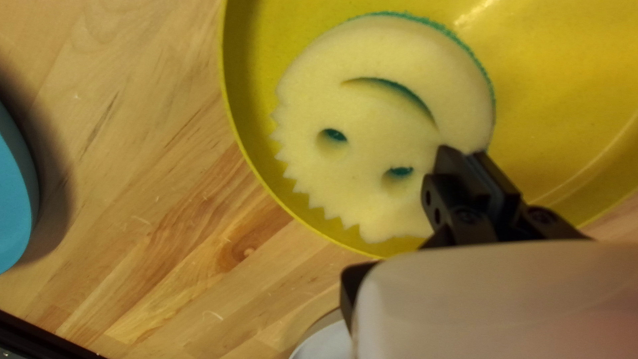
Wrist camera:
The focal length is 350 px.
What's the depth to the yellow plate at (551, 99)? Round it. Don't use digits.
twenty centimetres

Which is at a greater distance from the camera, pixel (226, 324) or pixel (145, 56)?
pixel (226, 324)

What's the distance from my viewpoint to pixel (281, 193)? Round it. Don't use digits.
twenty-two centimetres

How far do you reckon the yellow plate at (551, 99) is from pixel (281, 193)? Round it. Don't use digits.
sixteen centimetres

Compare pixel (159, 274) with pixel (289, 95): which one is closer to the camera?
pixel (289, 95)

